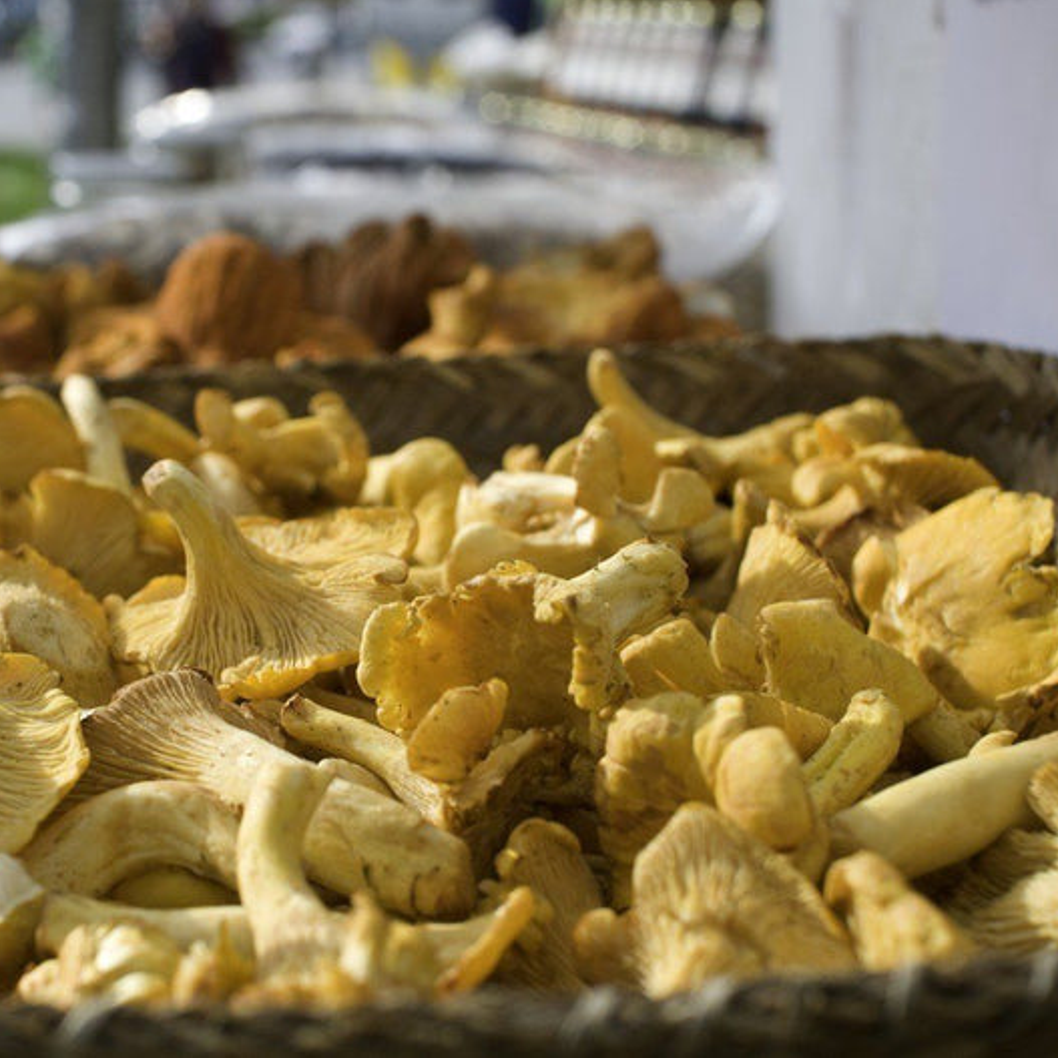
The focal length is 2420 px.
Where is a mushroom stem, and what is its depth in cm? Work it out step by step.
Position in the image: (231, 771)
Opposite edges: (103, 707), (472, 896)
Size in pixels = √((472 - 103)² + (896 - 707)²) = 415 px
Physical size ≈ 7.8 cm
Distance from the camera = focal length × physical size / size in pixels = 2420 × 7.8 / 415 = 45.5 cm
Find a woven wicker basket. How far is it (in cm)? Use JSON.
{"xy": [145, 237], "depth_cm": 87.4}
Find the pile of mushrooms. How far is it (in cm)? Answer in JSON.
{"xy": [239, 304], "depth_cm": 73.2}
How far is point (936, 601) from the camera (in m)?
0.499
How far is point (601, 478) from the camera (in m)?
0.507
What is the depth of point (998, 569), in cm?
49.7
